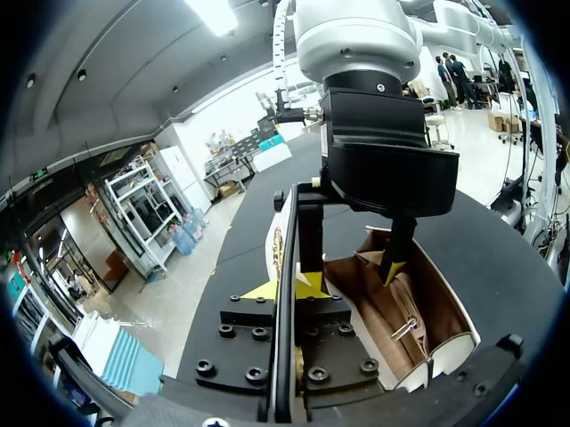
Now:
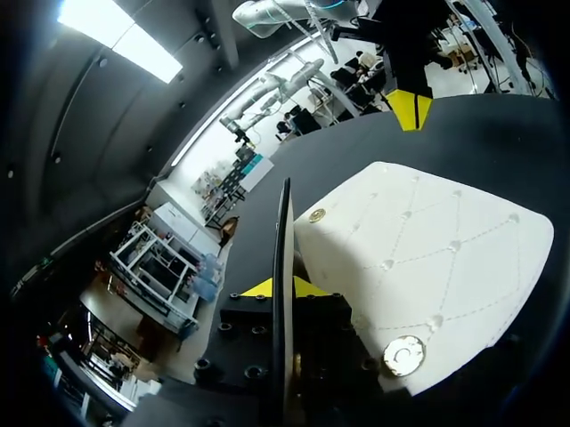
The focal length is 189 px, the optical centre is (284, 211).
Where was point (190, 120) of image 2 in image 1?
[225, 75]
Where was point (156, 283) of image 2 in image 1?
[139, 221]
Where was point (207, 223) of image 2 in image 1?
[206, 178]
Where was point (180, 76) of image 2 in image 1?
[231, 32]
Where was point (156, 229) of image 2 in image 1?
[156, 168]
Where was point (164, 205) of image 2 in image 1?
[171, 148]
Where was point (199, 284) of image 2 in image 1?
[181, 235]
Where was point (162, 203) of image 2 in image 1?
[170, 145]
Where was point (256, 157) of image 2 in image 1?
[276, 137]
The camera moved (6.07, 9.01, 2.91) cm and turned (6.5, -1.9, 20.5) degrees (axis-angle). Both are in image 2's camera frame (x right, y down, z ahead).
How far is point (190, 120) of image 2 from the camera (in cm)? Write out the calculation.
In image 1: (225, 75)
Lens distortion: too large to triangulate
Depth by eye ≈ 465.5 cm
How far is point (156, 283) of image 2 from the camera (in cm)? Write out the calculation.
In image 1: (139, 221)
Lens distortion: too large to triangulate
Depth by eye ≈ 259.4 cm
